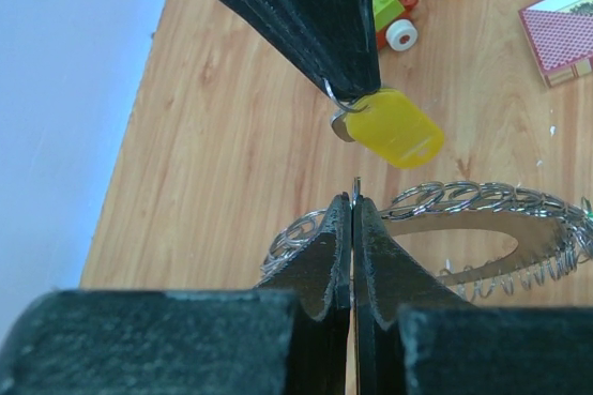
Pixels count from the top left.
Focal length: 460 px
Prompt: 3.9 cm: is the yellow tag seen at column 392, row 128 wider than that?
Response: No.

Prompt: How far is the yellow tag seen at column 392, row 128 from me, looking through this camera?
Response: Estimated at 5.9 in.

